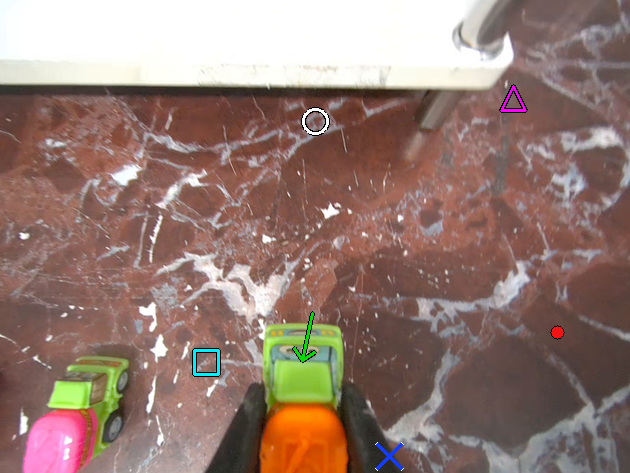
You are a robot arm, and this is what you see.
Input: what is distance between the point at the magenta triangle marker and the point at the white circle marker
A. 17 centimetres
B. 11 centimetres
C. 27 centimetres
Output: A
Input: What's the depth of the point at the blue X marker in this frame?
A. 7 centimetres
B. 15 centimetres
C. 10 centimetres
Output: A
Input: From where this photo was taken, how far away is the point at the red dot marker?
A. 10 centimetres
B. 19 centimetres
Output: B
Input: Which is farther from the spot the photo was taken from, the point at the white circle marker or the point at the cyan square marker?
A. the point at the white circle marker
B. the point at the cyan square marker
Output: A
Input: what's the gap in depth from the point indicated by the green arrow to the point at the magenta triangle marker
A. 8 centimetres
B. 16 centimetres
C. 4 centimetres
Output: B
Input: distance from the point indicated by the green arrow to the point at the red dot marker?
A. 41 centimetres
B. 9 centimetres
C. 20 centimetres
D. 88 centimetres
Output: C
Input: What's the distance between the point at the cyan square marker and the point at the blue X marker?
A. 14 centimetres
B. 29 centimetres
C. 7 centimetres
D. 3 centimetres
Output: A
